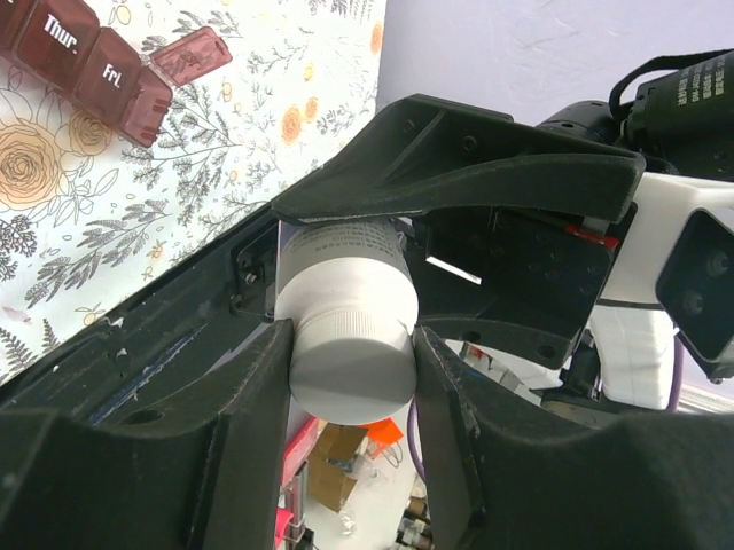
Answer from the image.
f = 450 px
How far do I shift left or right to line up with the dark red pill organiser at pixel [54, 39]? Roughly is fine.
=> 0.13 m left
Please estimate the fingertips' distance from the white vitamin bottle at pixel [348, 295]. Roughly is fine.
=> About 0.02 m
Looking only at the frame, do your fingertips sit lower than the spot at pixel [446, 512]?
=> No
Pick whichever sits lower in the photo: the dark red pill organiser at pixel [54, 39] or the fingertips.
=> The fingertips
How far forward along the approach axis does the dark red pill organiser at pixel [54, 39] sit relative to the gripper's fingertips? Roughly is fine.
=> About 0.12 m
